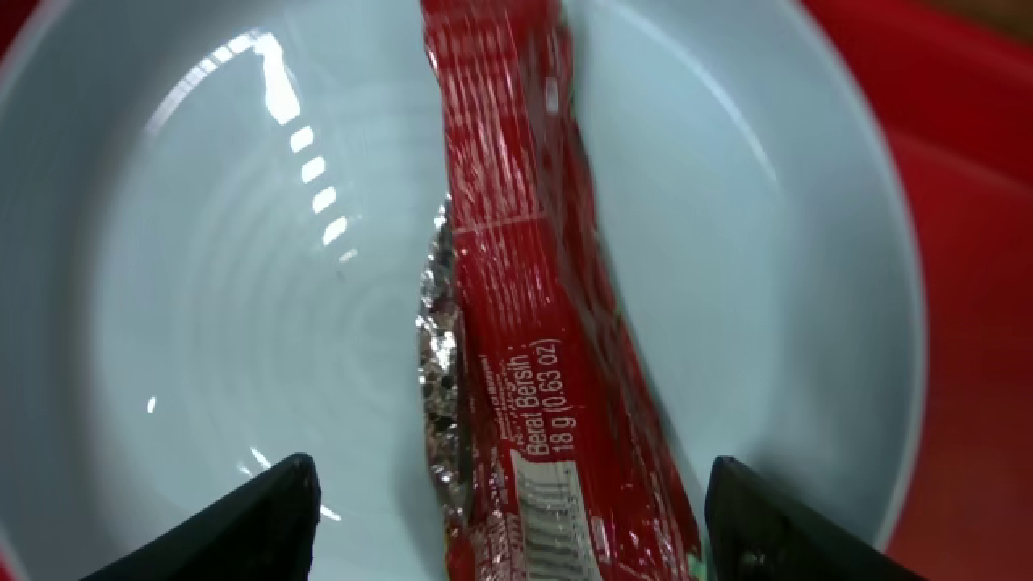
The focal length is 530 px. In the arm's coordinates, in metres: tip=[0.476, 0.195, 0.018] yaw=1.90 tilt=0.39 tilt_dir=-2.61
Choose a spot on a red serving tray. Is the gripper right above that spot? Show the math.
Red serving tray: at (945, 75)
Spot straight below the gripper: (512, 473)
Offset right in the picture: about 0.080 m
Offset up in the picture: about 0.075 m
Picture right, in the arm's axes = (cos(yaw), sin(yaw)) = (cos(1.90), sin(1.90)) = (-0.323, 0.946)
Picture up, in the arm's axes = (-sin(yaw), cos(yaw)) = (-0.946, -0.323)
Move = offset right * picture right + offset up * picture up = 0.080 * (-0.323, 0.946) + 0.075 * (-0.946, -0.323) = (-0.097, 0.051) m
Target = tip + move = (0.476, 0.195) + (-0.097, 0.051) = (0.379, 0.246) m
Distance to move = sqrt((-0.097)^2 + 0.051^2) = 0.110 m
Lined up (within 0.02 m)? 0.110 >= 0.02, so no
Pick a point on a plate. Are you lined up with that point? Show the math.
Plate: at (223, 184)
Spot straight below the gripper: (512, 473)
Offset right in the picture: about -0.066 m
Offset up in the picture: about 0.056 m
Picture right, in the arm's axes = (cos(yaw), sin(yaw)) = (cos(1.90), sin(1.90)) = (-0.323, 0.946)
Picture up, in the arm's axes = (-sin(yaw), cos(yaw)) = (-0.946, -0.323)
Move = offset right * picture right + offset up * picture up = -0.066 * (-0.323, 0.946) + 0.056 * (-0.946, -0.323) = (-0.032, -0.081) m
Target = tip + move = (0.476, 0.195) + (-0.032, -0.081) = (0.444, 0.114) m
Distance to move = sqrt((-0.032)^2 + (-0.081)^2) = 0.087 m
Lined up (within 0.02 m)? 0.087 >= 0.02, so no
